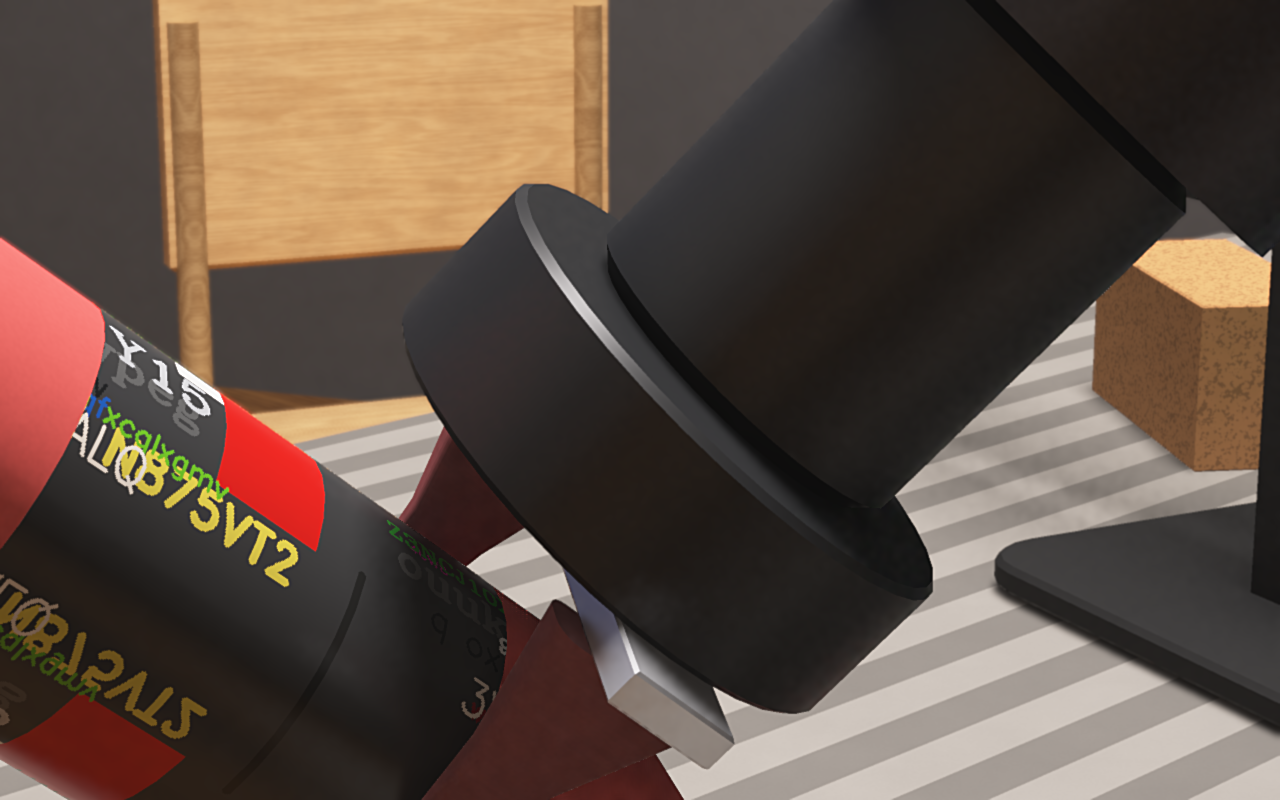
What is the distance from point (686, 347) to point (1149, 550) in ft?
1.842

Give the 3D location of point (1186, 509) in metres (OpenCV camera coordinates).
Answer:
(0.204, 0.041, 0.974)

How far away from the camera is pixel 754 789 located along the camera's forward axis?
28.14 inches

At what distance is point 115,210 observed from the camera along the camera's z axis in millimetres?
4387

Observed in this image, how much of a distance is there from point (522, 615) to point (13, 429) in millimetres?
91

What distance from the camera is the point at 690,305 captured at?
1.159 feet

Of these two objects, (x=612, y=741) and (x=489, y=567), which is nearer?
(x=612, y=741)

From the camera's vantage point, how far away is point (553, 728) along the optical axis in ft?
1.168

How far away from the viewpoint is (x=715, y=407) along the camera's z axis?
13.96 inches

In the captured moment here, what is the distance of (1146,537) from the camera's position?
0.900m

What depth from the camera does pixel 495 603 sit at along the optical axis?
1.277 feet

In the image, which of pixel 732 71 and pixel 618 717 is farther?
pixel 732 71

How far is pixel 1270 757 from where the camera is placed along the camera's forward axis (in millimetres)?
737

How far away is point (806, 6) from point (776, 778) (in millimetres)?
3230

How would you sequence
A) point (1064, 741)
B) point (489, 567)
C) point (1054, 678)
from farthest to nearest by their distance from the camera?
point (489, 567) > point (1054, 678) > point (1064, 741)

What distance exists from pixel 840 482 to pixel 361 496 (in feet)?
0.236

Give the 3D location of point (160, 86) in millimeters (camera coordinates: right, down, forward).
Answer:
(-417, -273, 2274)
